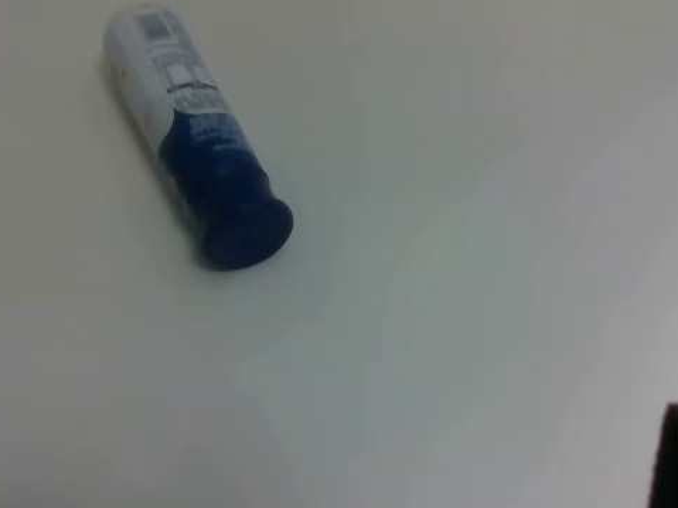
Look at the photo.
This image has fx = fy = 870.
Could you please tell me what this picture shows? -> A white and dark blue tube-shaped container with a flared end lies on a plain pale surface, with a dark shape at the lower right edge.
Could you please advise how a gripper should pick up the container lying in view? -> Gently, across its narrow width
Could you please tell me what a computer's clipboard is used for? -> It temporarily holds copied or cut data so that it can be pasted elsewhere.
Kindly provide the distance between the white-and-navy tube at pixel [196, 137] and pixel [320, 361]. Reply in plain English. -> Best guess: 13.2 cm.
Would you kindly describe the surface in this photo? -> It is a plain, smooth, pale surface.
